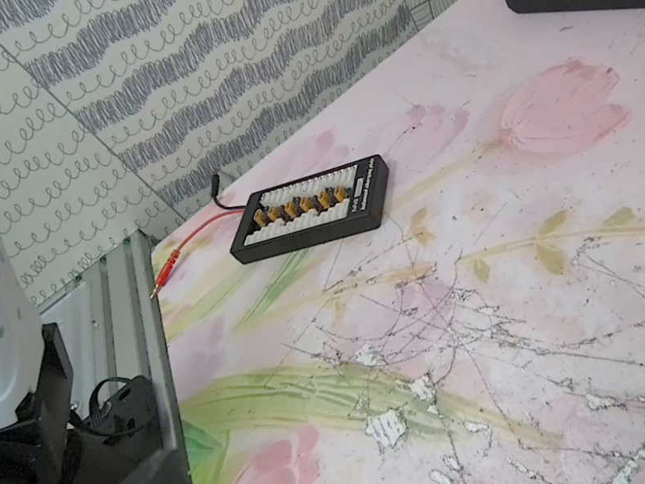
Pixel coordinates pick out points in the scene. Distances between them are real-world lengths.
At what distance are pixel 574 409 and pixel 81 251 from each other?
1.783 feet

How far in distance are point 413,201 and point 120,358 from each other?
0.286 metres

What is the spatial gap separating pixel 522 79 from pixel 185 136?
1.201ft

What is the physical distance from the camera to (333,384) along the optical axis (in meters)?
0.391

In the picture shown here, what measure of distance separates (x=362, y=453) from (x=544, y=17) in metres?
0.405

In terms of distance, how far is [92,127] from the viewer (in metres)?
0.597

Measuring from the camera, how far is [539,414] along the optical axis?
29.6 centimetres

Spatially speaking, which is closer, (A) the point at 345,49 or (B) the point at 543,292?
(B) the point at 543,292

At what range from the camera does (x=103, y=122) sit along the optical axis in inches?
23.53

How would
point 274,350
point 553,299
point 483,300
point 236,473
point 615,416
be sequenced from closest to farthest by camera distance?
point 615,416, point 553,299, point 483,300, point 236,473, point 274,350

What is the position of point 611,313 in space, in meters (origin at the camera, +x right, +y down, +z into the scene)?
(0.169, 0.040, 0.298)

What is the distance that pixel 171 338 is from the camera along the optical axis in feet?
1.706

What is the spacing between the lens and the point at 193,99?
24.08 inches

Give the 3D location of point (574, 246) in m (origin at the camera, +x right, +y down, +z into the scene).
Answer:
(0.166, 0.004, 0.336)

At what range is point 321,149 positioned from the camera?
57.0 cm

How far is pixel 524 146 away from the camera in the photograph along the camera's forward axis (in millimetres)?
412

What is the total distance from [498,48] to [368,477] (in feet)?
1.232

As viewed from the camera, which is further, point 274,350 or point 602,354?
point 274,350

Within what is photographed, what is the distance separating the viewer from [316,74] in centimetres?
63.8

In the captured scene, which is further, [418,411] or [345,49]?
[345,49]

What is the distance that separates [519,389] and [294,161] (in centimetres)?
34.6

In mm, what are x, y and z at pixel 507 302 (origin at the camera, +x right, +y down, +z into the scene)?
(121, 37, 345)

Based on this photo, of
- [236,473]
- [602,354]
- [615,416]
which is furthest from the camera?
[236,473]
